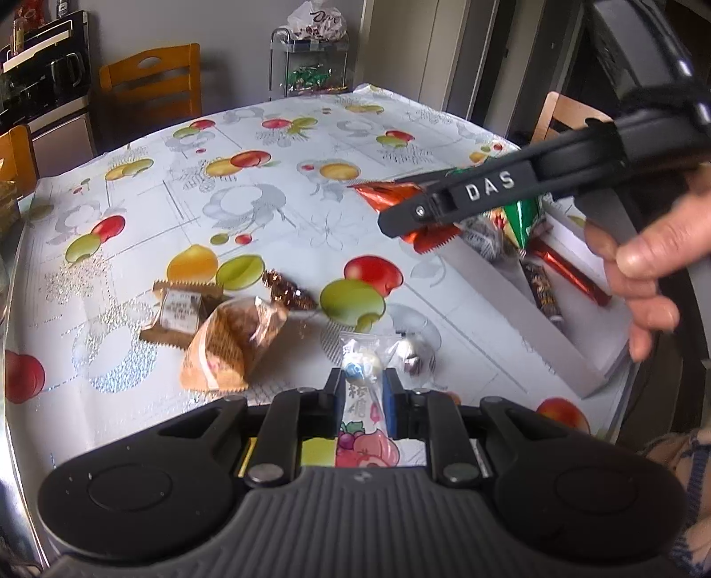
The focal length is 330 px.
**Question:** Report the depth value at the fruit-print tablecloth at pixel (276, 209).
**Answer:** 0.356 m or so.

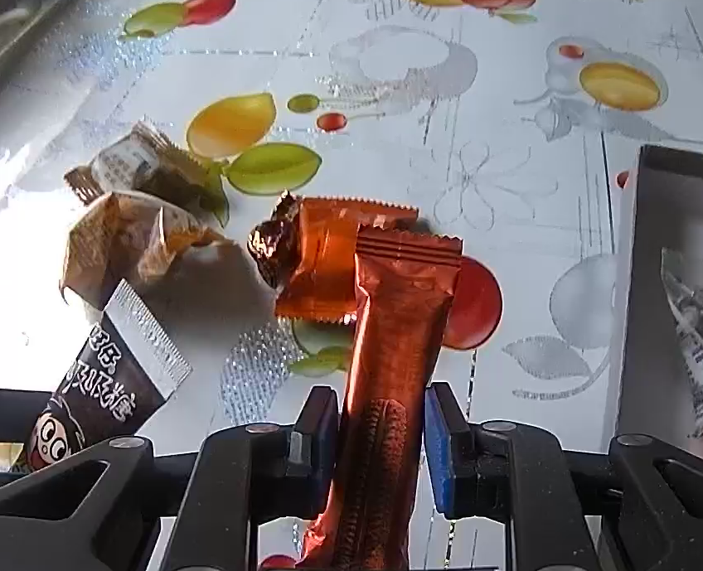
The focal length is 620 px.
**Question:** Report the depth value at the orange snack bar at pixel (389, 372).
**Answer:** 0.148 m or so.

